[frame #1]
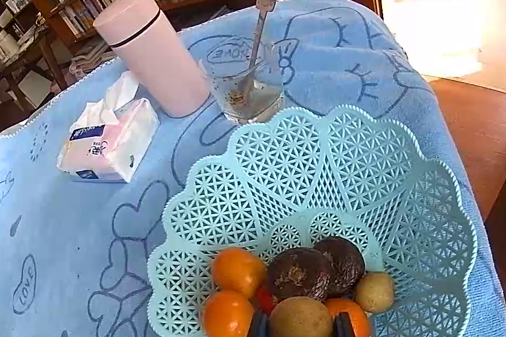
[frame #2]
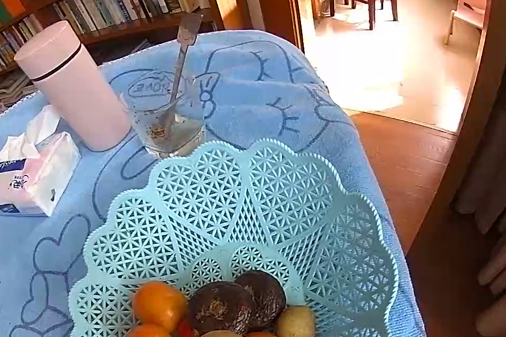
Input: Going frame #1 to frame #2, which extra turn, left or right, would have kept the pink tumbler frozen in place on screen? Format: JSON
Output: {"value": "left"}
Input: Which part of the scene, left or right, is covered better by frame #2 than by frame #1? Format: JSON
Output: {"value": "right"}
